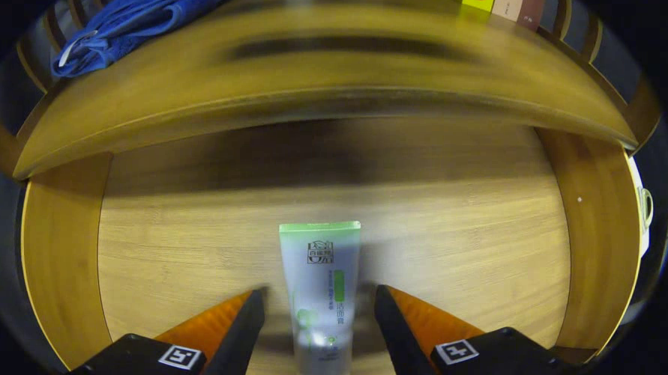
<question>Not the pixel distance, the real one: how far is the spot at [304, 172] from the spot at [313, 208]? Report lengths in millimeters. A rough figure will do.</question>
<answer>About 36 mm</answer>
<question>Not the pixel distance, the real one: how far is the spot at [331, 184] from the spot at [293, 145]? Report lengths in millimeters. A rough figure will do.</question>
<answer>About 54 mm</answer>
<question>Not the pixel distance, the real one: how far is the spot at [300, 174] from the spot at [199, 319]? Report lengths in millimeters. A rough figure will do.</question>
<answer>About 145 mm</answer>
<question>how about the spot at [293, 145], is it farther than 300 mm from the camera</question>
<answer>No</answer>
<question>Check which of the spot at [199, 319] and the spot at [331, 184] is farther from the camera.</question>
<answer>The spot at [331, 184]</answer>
<question>depth from camera for the spot at [300, 174]
Report lengths in millimeters. A rough figure will do.</question>
<answer>About 199 mm</answer>
